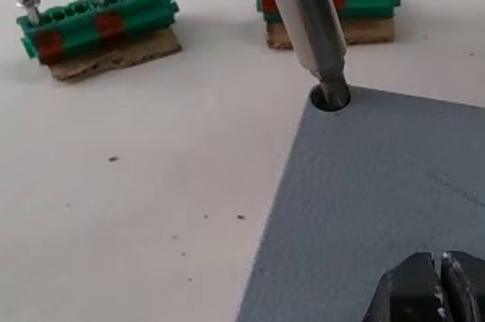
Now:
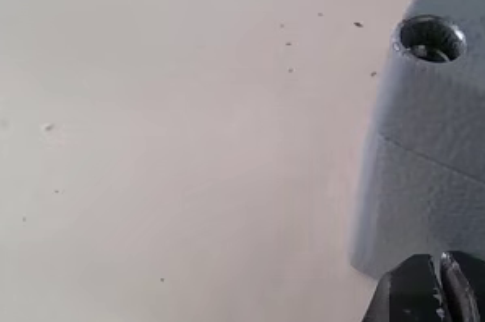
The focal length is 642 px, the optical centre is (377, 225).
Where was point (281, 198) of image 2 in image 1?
out of view
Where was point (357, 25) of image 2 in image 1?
[236, 215]
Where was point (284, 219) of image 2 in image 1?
out of view
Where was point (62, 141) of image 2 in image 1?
out of view
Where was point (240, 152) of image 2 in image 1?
out of view
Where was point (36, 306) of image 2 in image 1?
out of view
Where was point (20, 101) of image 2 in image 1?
out of view
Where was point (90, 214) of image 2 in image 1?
out of view
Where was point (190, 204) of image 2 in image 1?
out of view
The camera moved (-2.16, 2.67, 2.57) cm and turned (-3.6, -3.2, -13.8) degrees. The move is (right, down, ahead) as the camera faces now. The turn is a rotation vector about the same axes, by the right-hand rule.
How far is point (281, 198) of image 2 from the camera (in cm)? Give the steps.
Same point in image 1: out of view, so can't triangulate
Estimated depth ~ 12.7 cm
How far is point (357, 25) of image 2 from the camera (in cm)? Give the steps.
Same point in image 1: (236, 215)
Lens distortion: small
Without the rotation = (236, 215) rotated by (3.6, 3.2, 13.8) degrees = (284, 146)
Disparity in y = 146 - 25 = 121 px
Pixels from centre = 146 - 225 = -79 px
Depth = (focal length * move down - pixels from centre * move ahead) / disparity = (642 * 2.67 - (-79) * 2.57) / 121 = (1714.14 - (-203.03)) / 121 = 1917.17 / 121 = 15.8 cm
